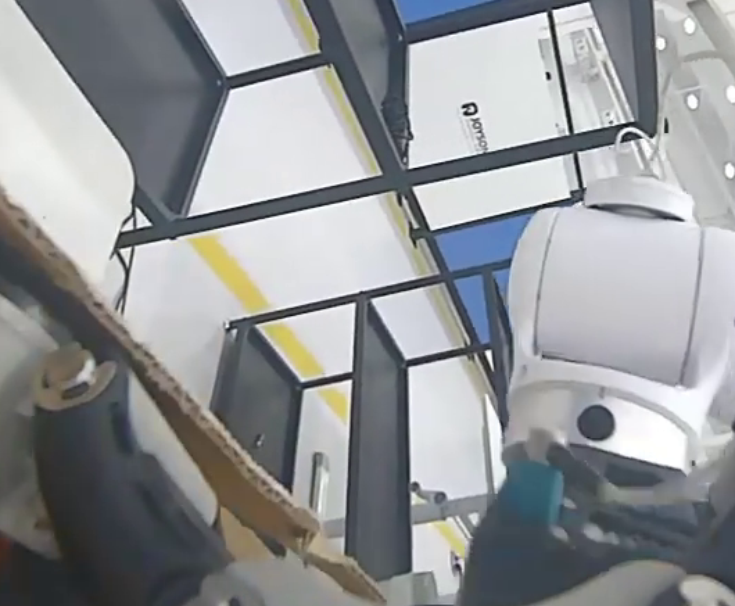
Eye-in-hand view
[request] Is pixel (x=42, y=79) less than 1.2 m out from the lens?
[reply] yes
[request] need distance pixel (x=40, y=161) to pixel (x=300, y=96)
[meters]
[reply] 2.521 m
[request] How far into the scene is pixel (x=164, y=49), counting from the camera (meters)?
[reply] 1.030 m
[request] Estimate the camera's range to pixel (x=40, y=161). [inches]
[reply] 18.9 in
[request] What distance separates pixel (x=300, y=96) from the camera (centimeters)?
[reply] 287.1 cm
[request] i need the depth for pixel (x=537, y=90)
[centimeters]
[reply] 329.1 cm
